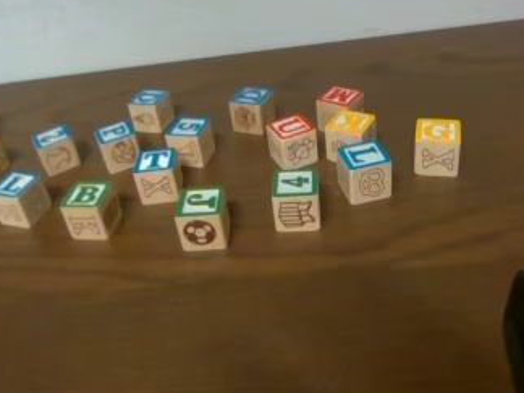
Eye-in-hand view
The side of the gripper that the pale block at (149,105) is on is the left.
The cube at (366,162) sits 27.4 centimetres from the gripper's fingertips.
The estimated depth of the pale block at (149,105) from the camera is 47.2 centimetres.
